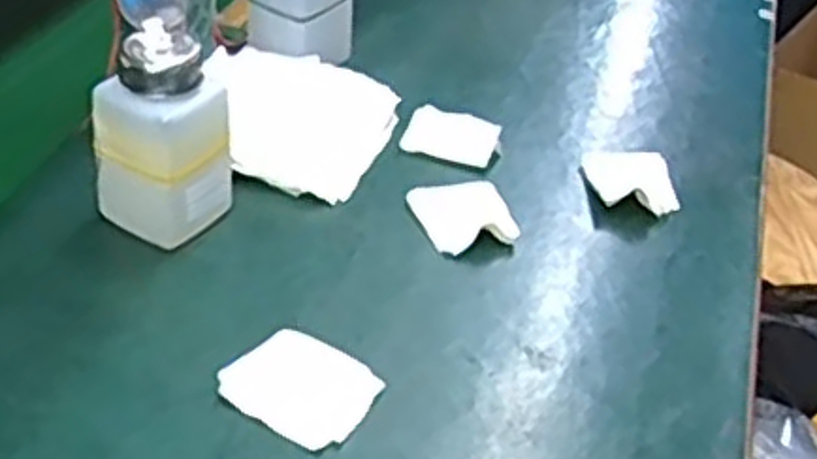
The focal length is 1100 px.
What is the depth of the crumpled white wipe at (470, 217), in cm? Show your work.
Edges: (413, 216), (512, 216)
Real size ≈ 5.5 cm
Size in pixels = 512 - 413 = 99 px
Distance from the camera = focal length * real size / size in pixels = 1100 * 5.5 / 99 = 61.1 cm
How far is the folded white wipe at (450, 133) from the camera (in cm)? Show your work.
Edges: (405, 126), (499, 150)
Real size ≈ 5.9 cm
Size in pixels = sqrt((499 - 405)^2 + (150 - 126)^2) = 97 px
Distance from the camera = focal length * real size / size in pixels = 1100 * 5.9 / 97 = 66.9 cm
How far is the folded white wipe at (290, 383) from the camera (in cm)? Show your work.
Edges: (244, 354), (361, 423)
Real size ≈ 6.1 cm
Size in pixels = sqrt((361 - 244)^2 + (423 - 354)^2) = 136 px
Distance from the camera = focal length * real size / size in pixels = 1100 * 6.1 / 136 = 49.3 cm
